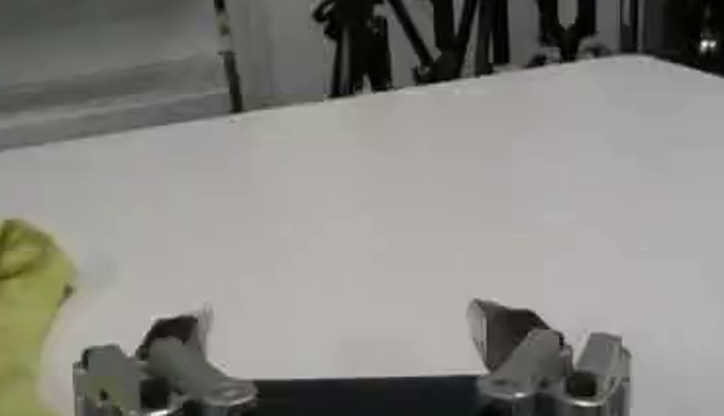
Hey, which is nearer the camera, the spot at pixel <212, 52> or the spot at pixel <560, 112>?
the spot at pixel <560, 112>
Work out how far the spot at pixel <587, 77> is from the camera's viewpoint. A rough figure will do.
0.64 m
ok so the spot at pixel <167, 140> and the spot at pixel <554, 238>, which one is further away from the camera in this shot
the spot at pixel <167, 140>
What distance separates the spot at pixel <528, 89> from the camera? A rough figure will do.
0.63 m
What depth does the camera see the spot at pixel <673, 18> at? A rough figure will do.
1.17 m
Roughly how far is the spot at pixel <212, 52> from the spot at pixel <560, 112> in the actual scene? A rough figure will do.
1.05 m
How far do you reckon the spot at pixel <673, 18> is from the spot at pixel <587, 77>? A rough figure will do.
0.67 m
